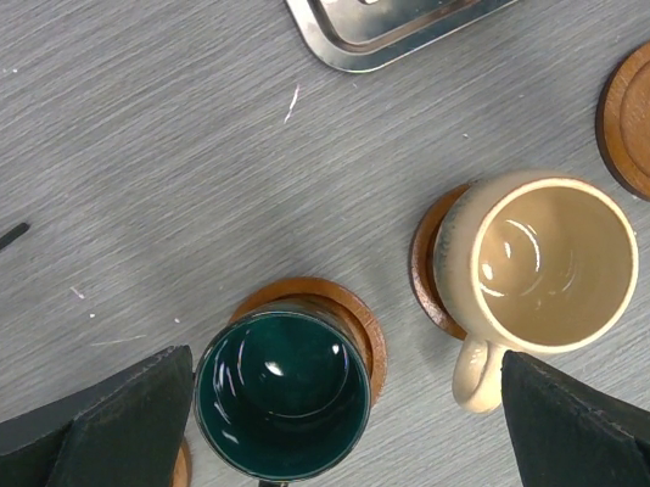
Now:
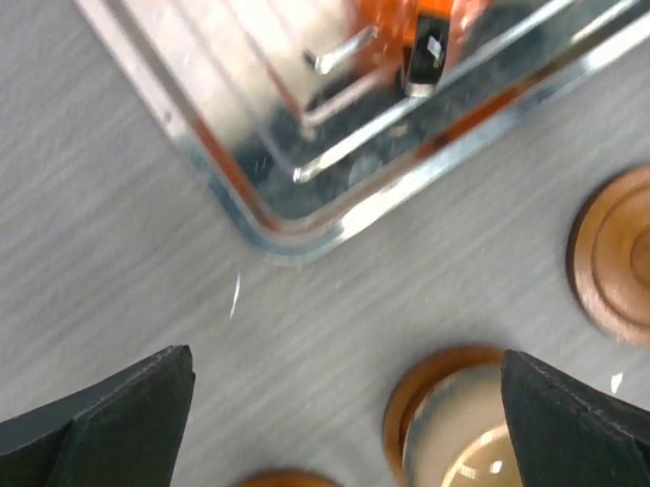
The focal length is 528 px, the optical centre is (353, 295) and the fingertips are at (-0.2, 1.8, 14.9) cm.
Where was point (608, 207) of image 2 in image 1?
[638, 67]
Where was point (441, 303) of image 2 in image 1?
[478, 139]
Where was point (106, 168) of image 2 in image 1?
out of view
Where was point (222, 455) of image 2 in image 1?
[256, 255]
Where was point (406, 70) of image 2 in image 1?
out of view
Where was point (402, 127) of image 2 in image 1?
out of view
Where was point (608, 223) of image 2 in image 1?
[636, 83]
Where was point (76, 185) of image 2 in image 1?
out of view
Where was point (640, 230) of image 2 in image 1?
out of view
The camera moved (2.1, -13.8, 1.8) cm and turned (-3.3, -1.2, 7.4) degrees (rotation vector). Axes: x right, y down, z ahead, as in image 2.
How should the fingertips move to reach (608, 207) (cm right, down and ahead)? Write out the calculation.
Same point in image 1: (638, 67)
Lens distortion: small
With the camera's turn undone = (638, 67) rotated by (3.3, 1.2, -7.4) degrees = (626, -10)
Shift in y = -10 − 207 = -217 px
Pixels from centre = -10 − 295 = -305 px
Depth = (focal length × move down − pixels from centre × move ahead) ÷ shift = (528 × (-13.8) − (-305) × 1.8) ÷ (-217) = (-7286.4 − (-549)) ÷ (-217) = -6737.4 ÷ (-217) = 31.0 cm
Right of the camera = (x − centre x) × depth ÷ focal length = (608 − 353) × 31.0 ÷ 528 = 15.0 cm
Down from the camera = (y − centre y) × depth ÷ focal length = (207 − 295) × 31.0 ÷ 528 = -5.2 cm
Offset = (right, down, depth) − fingertips = (15.0, -5.2, 31.0) − (-0.2, 1.8, 14.9) = (15.2, -7.0, 16.1) cm
Between the fingers? no
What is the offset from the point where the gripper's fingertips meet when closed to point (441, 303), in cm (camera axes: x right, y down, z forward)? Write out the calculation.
Same point in image 1: (478, 139)
Lens distortion: small
With the camera's turn undone = (478, 139) rotated by (3.3, 1.2, -7.4) degrees = (469, 89)
Shift in y = 89 − 303 = -214 px
Pixels from centre = 89 − 295 = -206 px
Depth = (focal length × move down − pixels from centre × move ahead) ÷ shift = (528 × (-13.8) − (-206) × 1.8) ÷ (-214) = (-7286.4 − (-370.8)) ÷ (-214) = -6915.6 ÷ (-214) = 32.3 cm
Right of the camera = (x − centre x) × depth ÷ focal length = (441 − 353) × 32.3 ÷ 528 = 5.4 cm
Down from the camera = (y − centre y) × depth ÷ focal length = (303 − 295) × 32.3 ÷ 528 = 0.5 cm
Offset = (right, down, depth) − fingertips = (5.4, 0.5, 32.3) − (-0.2, 1.8, 14.9) = (5.6, -1.3, 17.4) cm
Between the fingers? no
